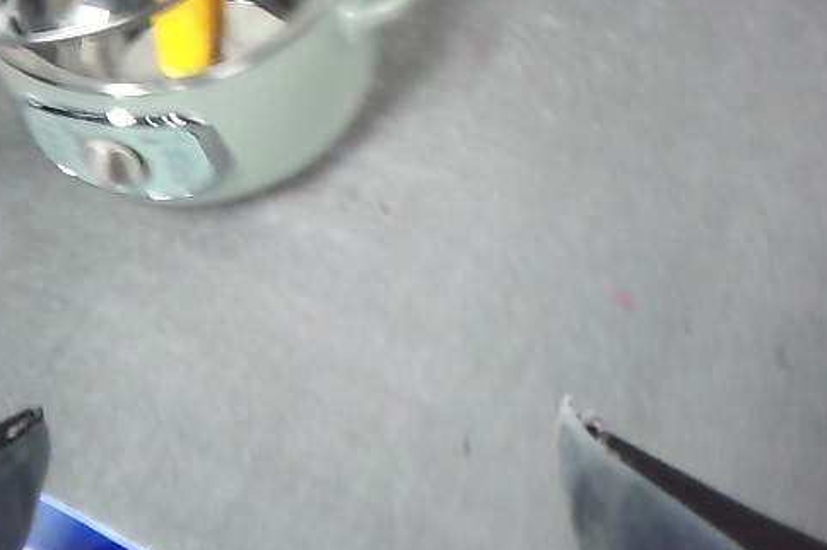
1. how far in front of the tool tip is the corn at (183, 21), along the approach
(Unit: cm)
40.1cm
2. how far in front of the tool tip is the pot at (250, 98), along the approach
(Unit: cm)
31.8cm
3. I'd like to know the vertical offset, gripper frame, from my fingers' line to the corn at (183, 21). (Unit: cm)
up: 4.9cm
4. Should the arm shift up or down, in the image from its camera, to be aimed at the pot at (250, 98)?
up
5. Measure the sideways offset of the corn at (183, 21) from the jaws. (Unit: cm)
left: 8.3cm
